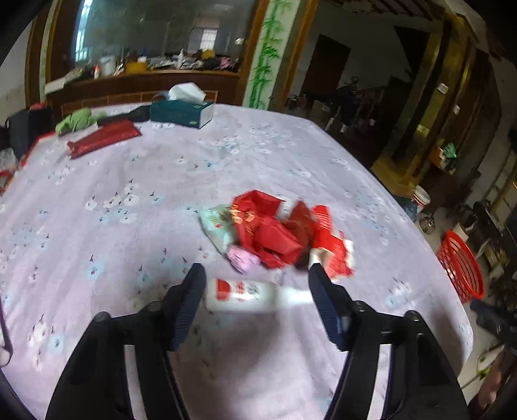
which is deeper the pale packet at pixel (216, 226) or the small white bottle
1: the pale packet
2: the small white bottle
1
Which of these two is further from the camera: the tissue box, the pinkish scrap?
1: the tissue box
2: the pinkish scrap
1
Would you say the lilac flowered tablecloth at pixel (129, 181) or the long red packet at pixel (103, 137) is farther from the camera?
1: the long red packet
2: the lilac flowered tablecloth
1
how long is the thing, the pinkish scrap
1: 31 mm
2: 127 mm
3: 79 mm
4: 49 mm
1
